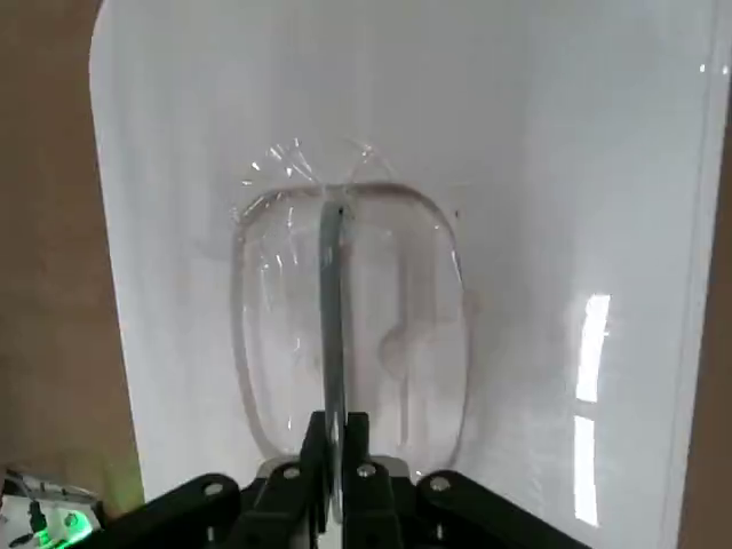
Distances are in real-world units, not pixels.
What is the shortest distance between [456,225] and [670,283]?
0.087 meters

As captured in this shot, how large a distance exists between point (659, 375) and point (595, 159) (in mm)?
94

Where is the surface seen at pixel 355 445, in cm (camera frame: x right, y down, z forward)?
(-0.4, 4.8, 12.5)

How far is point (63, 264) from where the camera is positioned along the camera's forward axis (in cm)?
48.3

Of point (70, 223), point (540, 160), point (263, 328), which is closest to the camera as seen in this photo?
point (540, 160)

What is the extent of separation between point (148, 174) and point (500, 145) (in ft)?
0.545

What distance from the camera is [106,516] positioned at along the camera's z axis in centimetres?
54.8

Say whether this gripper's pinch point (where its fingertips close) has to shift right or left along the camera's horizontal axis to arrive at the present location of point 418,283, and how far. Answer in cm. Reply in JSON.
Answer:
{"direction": "right", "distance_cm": 3.1}

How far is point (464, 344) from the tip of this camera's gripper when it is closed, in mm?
72

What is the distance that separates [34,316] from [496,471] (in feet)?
1.807

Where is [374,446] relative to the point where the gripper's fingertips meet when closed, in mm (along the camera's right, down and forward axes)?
(12, 27, 56)

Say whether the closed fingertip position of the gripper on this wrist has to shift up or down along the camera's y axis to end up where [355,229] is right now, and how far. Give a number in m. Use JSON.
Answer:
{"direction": "up", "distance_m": 0.075}

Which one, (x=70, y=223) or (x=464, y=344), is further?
(x=70, y=223)

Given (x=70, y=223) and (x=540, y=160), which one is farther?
(x=70, y=223)

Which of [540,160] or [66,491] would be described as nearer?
[540,160]

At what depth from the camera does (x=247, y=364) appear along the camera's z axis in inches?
8.96

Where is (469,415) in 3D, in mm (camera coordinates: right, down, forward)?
(47, 65, 205)

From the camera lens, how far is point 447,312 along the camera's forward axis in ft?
0.646

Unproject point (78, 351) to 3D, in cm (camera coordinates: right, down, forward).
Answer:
(-33.1, 8.6, 50.3)

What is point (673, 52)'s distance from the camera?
157 millimetres

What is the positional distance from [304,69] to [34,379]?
561 mm

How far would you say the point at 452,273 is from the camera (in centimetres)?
19.3

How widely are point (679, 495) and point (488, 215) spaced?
0.500 ft

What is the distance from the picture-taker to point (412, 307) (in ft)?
0.651

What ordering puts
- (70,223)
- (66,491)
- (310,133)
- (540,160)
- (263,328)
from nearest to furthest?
(540,160)
(310,133)
(263,328)
(70,223)
(66,491)

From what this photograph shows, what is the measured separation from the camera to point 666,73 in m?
0.159

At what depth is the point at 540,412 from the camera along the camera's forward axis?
19.9 cm
